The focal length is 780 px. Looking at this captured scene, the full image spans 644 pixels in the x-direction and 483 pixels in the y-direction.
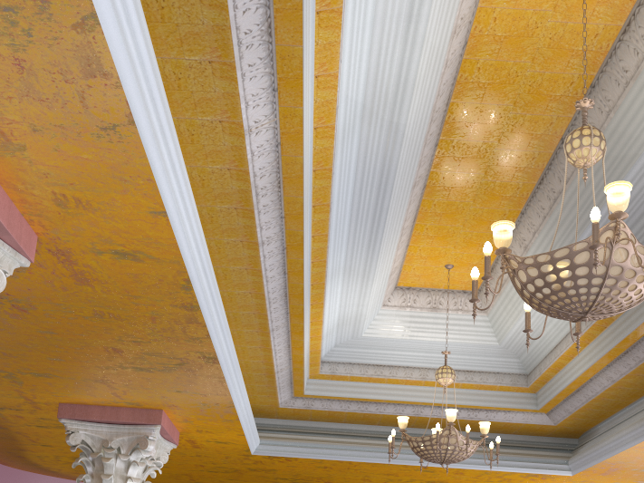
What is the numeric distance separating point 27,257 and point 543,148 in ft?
13.0

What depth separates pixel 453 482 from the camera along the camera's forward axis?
10.3 meters

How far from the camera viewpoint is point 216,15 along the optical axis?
140 inches

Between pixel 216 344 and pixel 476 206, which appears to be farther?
pixel 476 206

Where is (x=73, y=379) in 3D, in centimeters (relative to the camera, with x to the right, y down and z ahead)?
(-219, 118, 671)

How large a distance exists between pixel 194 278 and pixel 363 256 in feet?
8.62

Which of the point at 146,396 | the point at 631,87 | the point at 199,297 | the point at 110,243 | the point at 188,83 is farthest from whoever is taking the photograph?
the point at 146,396

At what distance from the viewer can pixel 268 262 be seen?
18.8 feet

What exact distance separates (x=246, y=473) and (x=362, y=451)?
2.27 metres

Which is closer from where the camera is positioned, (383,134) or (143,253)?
(143,253)

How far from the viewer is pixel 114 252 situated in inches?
171

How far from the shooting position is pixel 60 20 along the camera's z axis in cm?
278

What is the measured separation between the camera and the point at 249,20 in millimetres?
3637

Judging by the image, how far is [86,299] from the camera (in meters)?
4.99

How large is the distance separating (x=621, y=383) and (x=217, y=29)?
576cm

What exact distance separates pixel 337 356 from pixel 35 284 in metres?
4.83

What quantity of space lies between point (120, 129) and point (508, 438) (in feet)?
26.0

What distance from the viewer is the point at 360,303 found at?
7.95 meters

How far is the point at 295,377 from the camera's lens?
8509 mm

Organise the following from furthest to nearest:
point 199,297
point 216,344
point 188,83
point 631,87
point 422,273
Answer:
point 422,273
point 216,344
point 631,87
point 199,297
point 188,83

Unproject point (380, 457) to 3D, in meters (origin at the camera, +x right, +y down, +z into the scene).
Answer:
(0.74, 2.62, 9.33)

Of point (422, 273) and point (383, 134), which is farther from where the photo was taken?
point (422, 273)

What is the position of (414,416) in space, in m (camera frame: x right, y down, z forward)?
(1.14, 2.10, 9.35)
